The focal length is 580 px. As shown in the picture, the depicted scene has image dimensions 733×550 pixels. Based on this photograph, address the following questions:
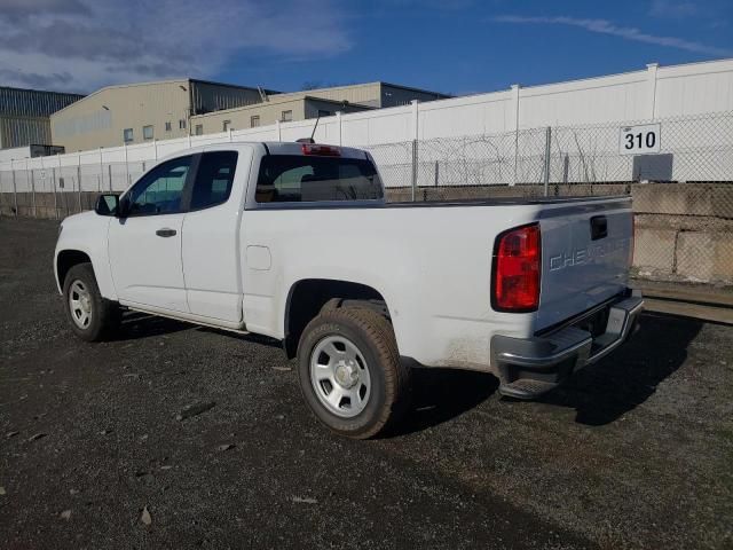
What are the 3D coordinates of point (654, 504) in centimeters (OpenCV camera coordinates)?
(146, 116, 294)

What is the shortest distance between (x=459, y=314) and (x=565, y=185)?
7.98 meters

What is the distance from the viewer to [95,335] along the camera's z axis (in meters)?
5.95

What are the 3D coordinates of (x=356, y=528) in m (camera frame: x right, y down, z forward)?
(-0.05, 1.22, 2.79)

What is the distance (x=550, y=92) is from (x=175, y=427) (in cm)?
1171

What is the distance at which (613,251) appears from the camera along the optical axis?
378 cm

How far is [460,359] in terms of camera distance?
3.17m

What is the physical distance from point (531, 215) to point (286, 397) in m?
2.45

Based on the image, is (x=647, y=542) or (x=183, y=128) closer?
(x=647, y=542)

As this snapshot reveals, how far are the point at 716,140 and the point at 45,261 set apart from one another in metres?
13.7

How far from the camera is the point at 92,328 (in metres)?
5.93

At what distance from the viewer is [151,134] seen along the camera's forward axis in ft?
139

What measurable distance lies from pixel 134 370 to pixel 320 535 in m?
3.06

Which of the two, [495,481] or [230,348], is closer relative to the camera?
[495,481]

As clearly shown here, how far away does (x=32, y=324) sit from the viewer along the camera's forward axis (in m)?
7.02

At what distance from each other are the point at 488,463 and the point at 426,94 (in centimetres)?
4032

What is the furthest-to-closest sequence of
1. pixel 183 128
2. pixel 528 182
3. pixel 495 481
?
pixel 183 128
pixel 528 182
pixel 495 481

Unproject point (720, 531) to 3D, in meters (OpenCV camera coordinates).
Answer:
(1.65, 1.19, 2.71)

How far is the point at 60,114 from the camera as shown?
53406 millimetres

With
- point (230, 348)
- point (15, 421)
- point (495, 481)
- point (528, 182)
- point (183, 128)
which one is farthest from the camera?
point (183, 128)

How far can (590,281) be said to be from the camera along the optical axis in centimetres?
350

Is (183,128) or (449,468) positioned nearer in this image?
(449,468)

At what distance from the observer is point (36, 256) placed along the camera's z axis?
14.3 metres
